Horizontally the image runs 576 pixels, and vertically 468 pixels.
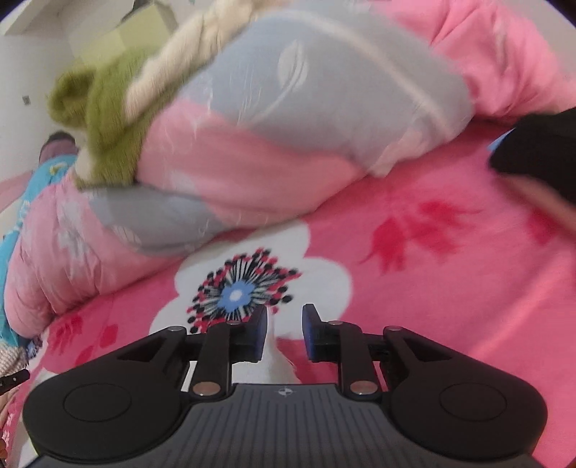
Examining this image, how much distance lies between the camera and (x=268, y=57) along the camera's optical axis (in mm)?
241

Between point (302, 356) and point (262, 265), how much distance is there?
13.5cm

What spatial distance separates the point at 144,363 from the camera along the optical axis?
62 millimetres

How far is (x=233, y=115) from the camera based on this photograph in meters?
0.25

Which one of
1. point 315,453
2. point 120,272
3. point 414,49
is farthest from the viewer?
point 120,272

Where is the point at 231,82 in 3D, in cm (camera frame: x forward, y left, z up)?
(25.0, 5.8, 17.8)

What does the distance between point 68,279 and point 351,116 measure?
20.22 inches

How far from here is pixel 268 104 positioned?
0.25 meters

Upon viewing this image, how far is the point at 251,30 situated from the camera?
256 mm

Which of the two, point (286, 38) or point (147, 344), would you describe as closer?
point (147, 344)

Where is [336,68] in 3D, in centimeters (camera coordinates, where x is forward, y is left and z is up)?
(23.9, -5.5, 19.1)

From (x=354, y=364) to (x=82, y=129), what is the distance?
37.2 centimetres

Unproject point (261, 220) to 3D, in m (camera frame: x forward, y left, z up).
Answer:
(0.338, 0.030, 0.033)

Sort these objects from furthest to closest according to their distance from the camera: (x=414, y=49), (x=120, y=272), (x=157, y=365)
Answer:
(x=120, y=272) → (x=414, y=49) → (x=157, y=365)

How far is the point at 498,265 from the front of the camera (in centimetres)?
17.9

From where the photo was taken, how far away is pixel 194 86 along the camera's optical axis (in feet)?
0.87

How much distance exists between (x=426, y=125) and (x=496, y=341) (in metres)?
0.27

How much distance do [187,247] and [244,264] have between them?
4.22 inches

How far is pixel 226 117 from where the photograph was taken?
0.26 meters

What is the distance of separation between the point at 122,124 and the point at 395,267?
0.34 m

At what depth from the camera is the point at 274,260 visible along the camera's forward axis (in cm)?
30.8

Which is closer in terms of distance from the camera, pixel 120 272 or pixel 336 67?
pixel 336 67

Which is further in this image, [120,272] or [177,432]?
[120,272]
